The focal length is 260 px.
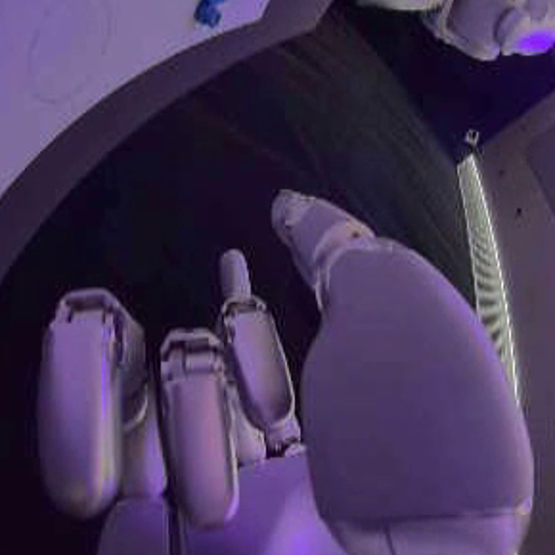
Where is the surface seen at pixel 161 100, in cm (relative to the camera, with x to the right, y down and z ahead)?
(-14.5, -17.5, 27.9)

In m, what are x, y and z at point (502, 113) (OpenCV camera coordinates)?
(2.372, -1.515, 1.934)

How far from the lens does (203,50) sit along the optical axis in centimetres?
28.8

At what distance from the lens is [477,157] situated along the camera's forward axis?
2.23m

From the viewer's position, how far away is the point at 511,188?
1605 millimetres

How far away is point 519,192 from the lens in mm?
1502

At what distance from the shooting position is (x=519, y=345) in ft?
3.51

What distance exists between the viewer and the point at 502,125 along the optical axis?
199.7cm

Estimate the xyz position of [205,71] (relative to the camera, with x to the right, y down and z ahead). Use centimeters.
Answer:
(-11.1, -24.4, 33.7)

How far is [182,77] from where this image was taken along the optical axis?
289 millimetres

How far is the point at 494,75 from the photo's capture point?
175.9 centimetres

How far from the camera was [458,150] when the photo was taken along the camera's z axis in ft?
7.82
